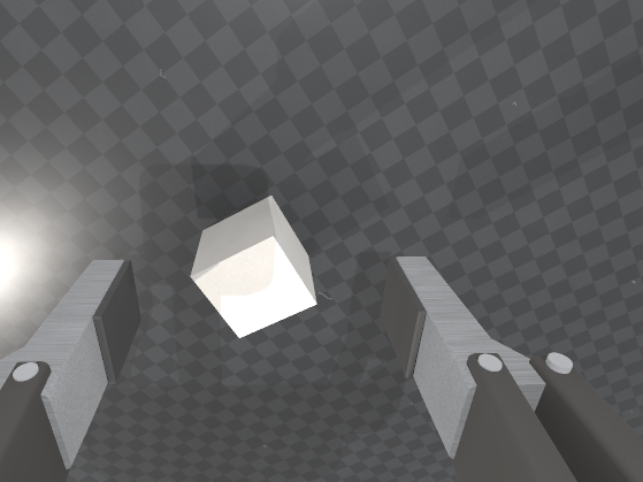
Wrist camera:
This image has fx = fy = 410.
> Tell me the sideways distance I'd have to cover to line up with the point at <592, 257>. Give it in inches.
right 5.4 in
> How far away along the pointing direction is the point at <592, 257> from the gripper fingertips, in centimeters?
roughly 2.9 cm
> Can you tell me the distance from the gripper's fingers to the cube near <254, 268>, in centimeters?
roughly 0.8 cm
